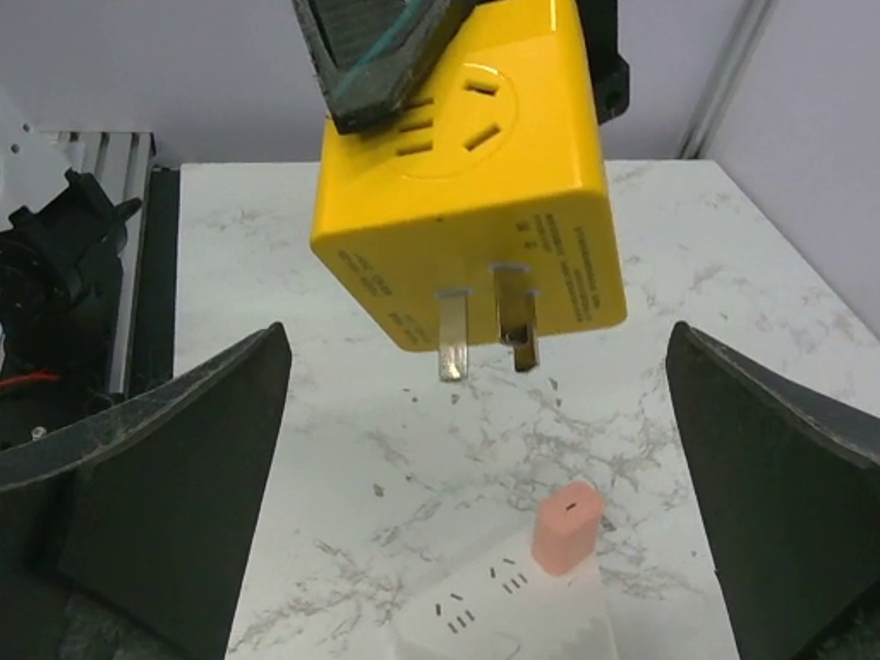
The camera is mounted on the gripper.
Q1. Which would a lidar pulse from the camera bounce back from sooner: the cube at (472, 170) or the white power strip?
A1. the cube

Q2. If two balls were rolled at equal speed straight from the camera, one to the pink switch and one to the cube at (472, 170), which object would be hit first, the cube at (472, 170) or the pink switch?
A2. the cube

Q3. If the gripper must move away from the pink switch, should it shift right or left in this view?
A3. left

